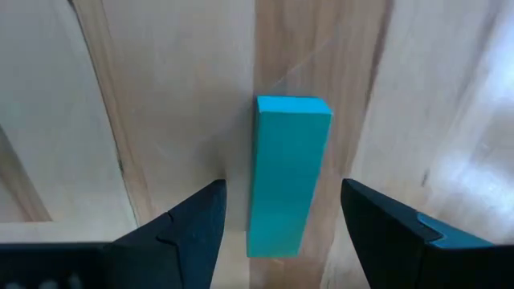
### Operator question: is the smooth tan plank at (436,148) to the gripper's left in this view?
no

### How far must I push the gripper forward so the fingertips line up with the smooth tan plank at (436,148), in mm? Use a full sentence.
Looking down the gripper's axis, the fingertips are behind the smooth tan plank at (436,148) by 13 mm.

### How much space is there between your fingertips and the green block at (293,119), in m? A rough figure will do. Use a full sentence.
The distance from the fingertips to the green block at (293,119) is 0.04 m.

